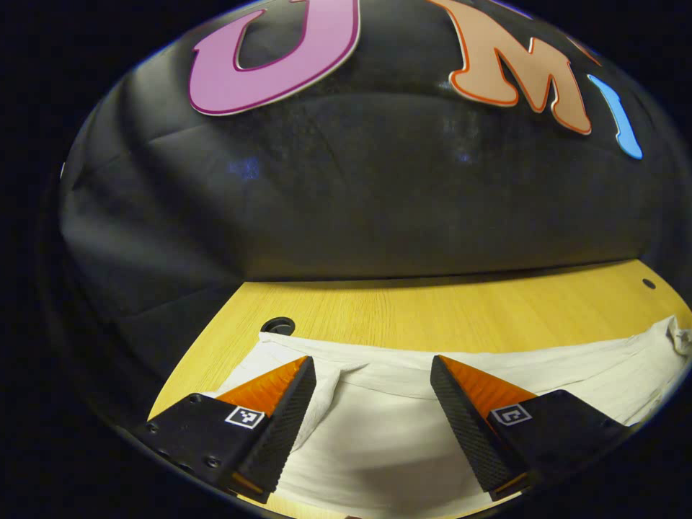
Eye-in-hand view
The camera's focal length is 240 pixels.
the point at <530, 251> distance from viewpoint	27 cm
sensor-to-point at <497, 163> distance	21 cm
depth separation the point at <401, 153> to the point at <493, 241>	5 cm
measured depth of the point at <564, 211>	22 cm
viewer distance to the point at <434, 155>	21 cm
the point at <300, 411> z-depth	10 cm
